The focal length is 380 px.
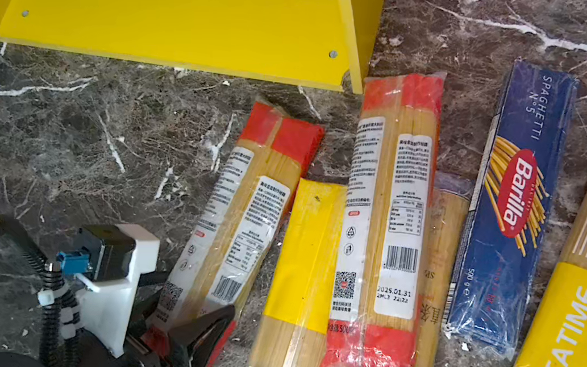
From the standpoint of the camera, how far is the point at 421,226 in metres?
0.329

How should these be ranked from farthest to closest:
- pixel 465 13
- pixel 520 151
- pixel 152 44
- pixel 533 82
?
pixel 152 44, pixel 465 13, pixel 533 82, pixel 520 151

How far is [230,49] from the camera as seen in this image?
0.506 metres

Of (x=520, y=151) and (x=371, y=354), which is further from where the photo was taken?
(x=520, y=151)

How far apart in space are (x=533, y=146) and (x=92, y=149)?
499 millimetres

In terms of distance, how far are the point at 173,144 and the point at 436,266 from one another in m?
0.333

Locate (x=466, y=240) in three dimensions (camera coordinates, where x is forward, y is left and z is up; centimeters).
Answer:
(33.4, -16.3, -5.0)

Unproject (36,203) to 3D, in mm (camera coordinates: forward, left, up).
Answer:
(512, 301, -27)

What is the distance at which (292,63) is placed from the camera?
47.6 centimetres

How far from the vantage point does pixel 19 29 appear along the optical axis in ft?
1.961

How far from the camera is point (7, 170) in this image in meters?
0.539

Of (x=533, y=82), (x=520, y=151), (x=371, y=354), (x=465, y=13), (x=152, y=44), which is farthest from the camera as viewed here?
(x=152, y=44)

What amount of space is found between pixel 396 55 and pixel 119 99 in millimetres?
347

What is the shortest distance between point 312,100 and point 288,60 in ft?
0.177

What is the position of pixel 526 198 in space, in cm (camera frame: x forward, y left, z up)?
(32.5, -21.6, -1.3)

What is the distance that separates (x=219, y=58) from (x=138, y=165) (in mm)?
154

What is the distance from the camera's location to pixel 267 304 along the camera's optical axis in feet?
1.225

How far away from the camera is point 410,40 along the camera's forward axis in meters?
0.459

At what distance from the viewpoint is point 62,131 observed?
538 millimetres

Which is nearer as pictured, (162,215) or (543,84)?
(543,84)

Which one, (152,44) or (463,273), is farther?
(152,44)

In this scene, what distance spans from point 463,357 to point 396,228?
0.445 ft

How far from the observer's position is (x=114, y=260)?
11.25 inches
